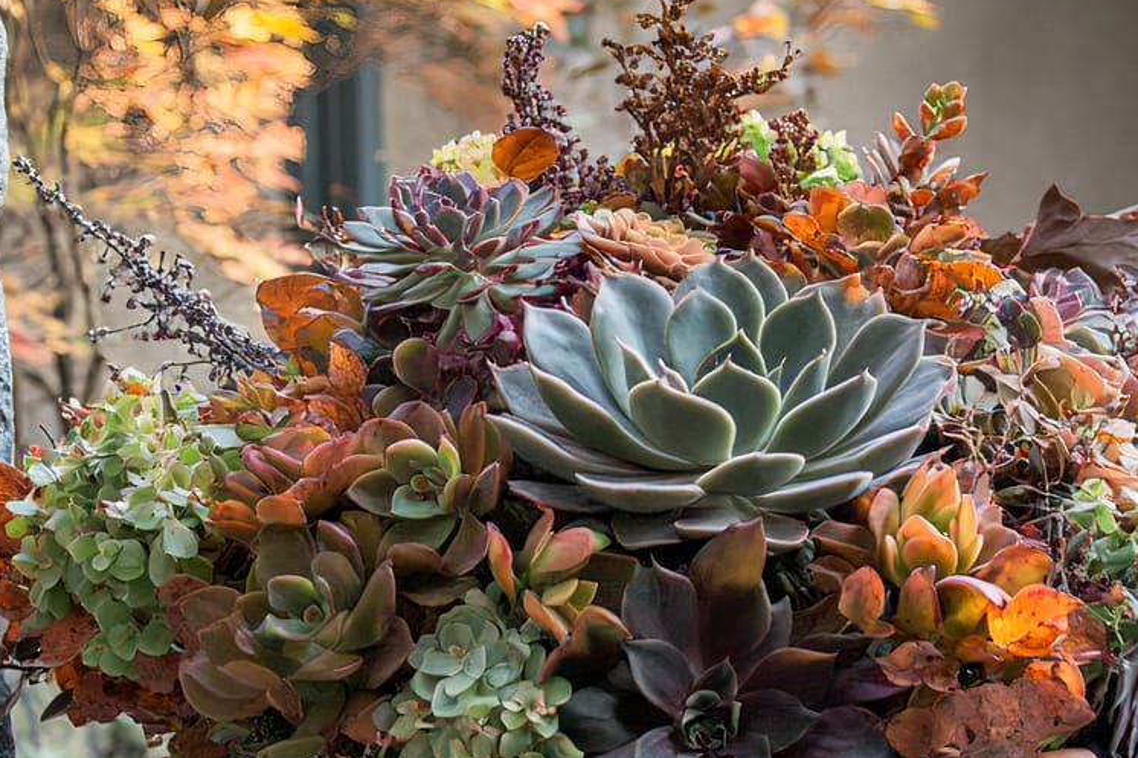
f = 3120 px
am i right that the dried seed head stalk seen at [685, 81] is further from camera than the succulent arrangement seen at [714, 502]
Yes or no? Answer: Yes.
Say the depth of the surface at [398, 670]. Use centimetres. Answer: The surface at [398, 670] sits about 153.0 centimetres away.
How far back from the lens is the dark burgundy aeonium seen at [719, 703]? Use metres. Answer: The camera is 1.478 metres from the dark burgundy aeonium seen at [719, 703].
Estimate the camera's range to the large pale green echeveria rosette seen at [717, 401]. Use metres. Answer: Around 1.510 metres.
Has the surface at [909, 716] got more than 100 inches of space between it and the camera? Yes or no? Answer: No.
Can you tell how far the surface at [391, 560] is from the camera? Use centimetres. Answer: The camera is 152.6 centimetres from the surface at [391, 560].
